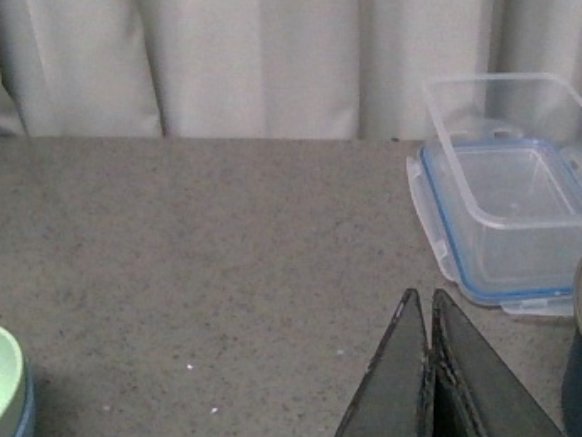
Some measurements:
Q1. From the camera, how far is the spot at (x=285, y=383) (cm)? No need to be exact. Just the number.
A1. 42

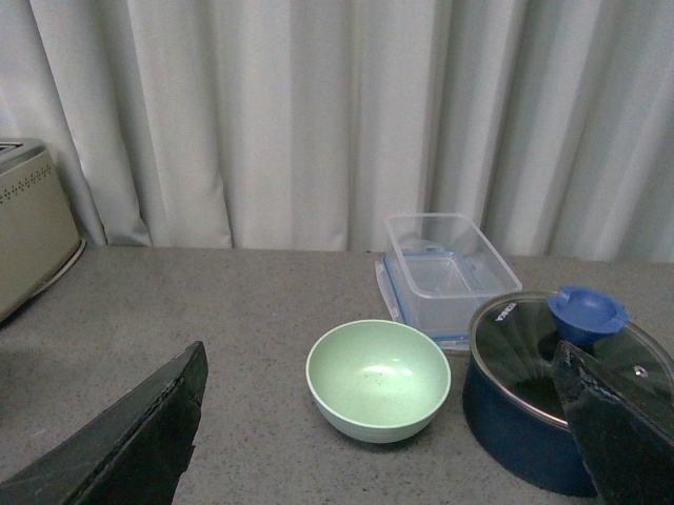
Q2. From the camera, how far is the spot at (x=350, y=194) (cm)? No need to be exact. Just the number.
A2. 66

